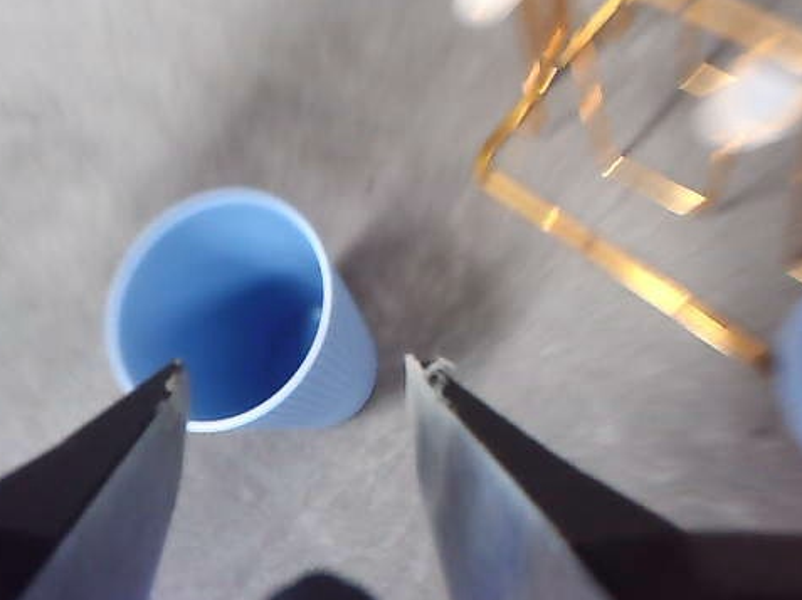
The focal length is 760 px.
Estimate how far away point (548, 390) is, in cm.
30.7
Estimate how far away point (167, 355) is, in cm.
28.1
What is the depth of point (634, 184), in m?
0.33
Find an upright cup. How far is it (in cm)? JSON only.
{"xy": [234, 310], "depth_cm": 32.1}
